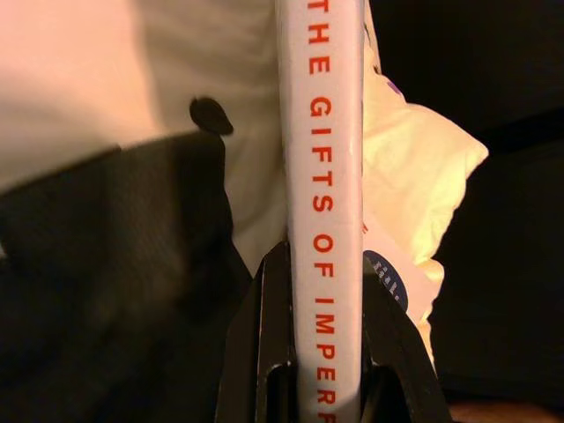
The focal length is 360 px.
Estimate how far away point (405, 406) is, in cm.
6.0
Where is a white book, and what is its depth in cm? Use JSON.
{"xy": [320, 31], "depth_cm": 5.9}
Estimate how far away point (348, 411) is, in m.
0.07
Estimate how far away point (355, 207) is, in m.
0.06
